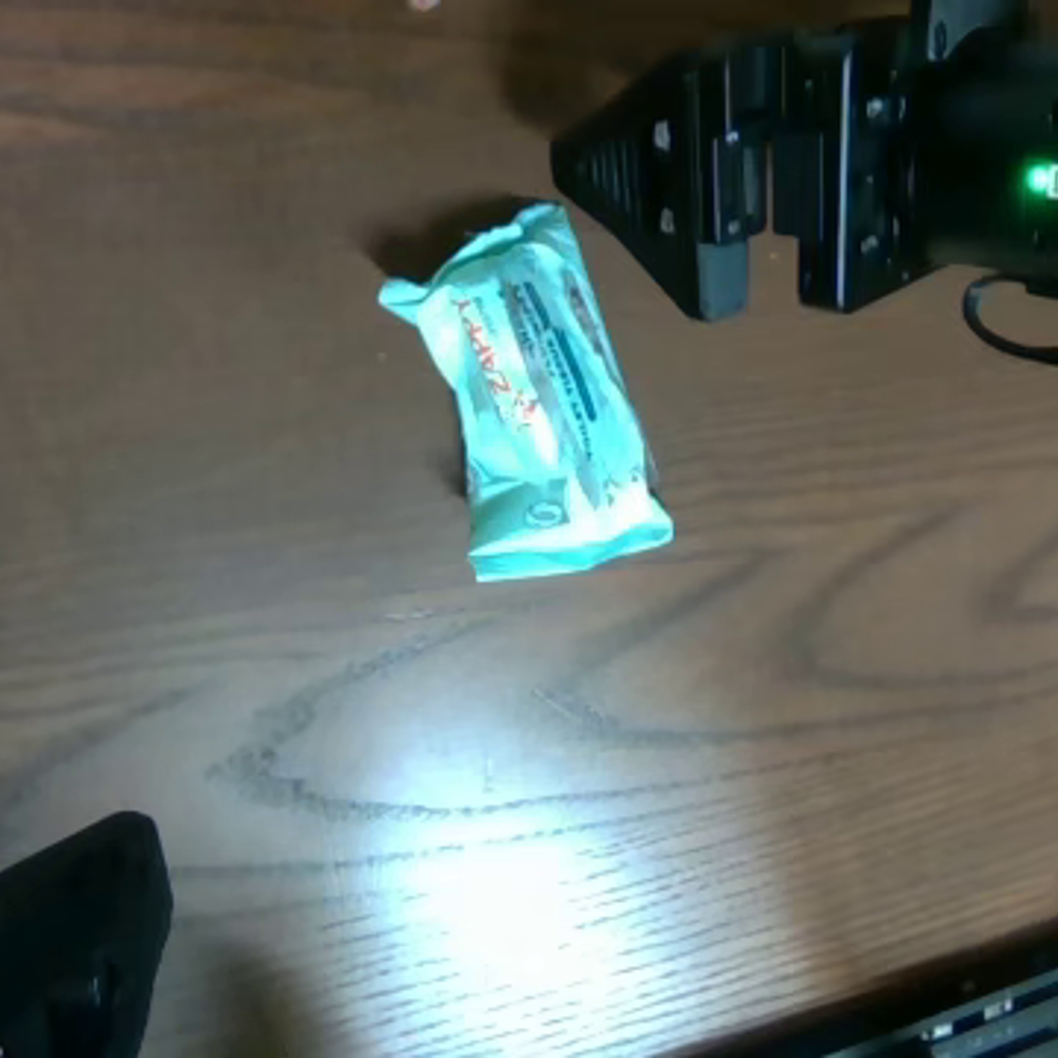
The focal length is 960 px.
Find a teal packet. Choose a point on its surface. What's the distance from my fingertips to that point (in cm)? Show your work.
Where the fingertips would meet: at (604, 869), depth ~ 9.5 cm
Teal packet: at (504, 312), depth ~ 30.0 cm
Forward = object depth - fingertip depth = 30.0 - 9.5 = 20.5 cm
Right of the fingertips ~ -3.4 cm
Down from the fingertips ~ -10.2 cm
Total distance = sqrt(forward**2 + right**2 + down**2) = sqrt(20.5**2 + (-3.4)**2 + (-10.2)**2) = 23.1 cm
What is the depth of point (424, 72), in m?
0.325
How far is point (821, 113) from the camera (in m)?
0.224
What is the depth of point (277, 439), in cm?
32.6
